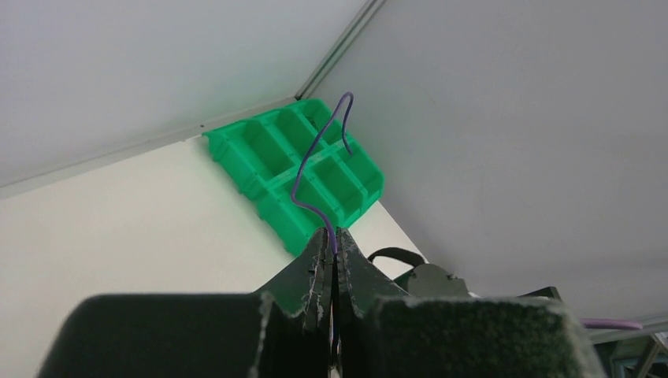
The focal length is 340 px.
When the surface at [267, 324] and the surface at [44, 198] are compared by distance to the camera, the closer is the surface at [267, 324].
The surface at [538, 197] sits 33.4 inches from the camera.
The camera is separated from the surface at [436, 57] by 32.9 inches.
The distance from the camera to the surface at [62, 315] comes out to 18.0 inches.
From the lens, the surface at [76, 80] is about 17.1 inches away.
